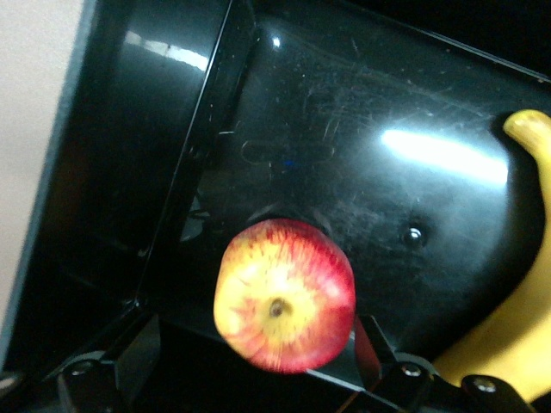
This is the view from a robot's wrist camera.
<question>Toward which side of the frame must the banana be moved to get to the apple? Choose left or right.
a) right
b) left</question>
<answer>b) left</answer>
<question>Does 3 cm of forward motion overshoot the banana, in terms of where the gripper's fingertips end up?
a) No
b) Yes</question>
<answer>b) Yes</answer>
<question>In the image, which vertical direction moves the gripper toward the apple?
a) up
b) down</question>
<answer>a) up</answer>
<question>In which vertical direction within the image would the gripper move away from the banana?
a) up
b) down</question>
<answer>a) up</answer>
